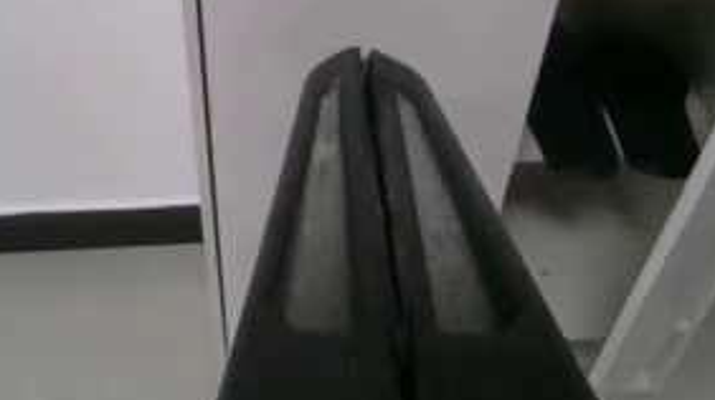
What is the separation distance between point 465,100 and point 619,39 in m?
0.31

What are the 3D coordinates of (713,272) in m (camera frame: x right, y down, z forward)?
(0.316, 0.062, 0.778)

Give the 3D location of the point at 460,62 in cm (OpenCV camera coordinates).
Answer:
(6.7, -9.2, 55.3)

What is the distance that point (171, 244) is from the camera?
1.04 metres

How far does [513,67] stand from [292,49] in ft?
0.50

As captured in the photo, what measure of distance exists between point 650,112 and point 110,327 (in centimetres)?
62.5

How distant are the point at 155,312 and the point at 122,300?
0.04 m

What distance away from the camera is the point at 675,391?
981mm

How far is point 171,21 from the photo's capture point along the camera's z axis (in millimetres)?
802

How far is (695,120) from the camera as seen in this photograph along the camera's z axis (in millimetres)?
780

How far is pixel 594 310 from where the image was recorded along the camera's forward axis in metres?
0.88

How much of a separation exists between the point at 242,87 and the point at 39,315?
0.56 m

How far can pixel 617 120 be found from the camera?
0.77m

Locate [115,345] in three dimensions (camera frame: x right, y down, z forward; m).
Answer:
(-0.275, 0.164, 0.950)

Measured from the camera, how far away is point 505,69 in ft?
1.86

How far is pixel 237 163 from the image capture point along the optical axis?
58.6 centimetres

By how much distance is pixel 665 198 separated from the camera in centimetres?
87.9
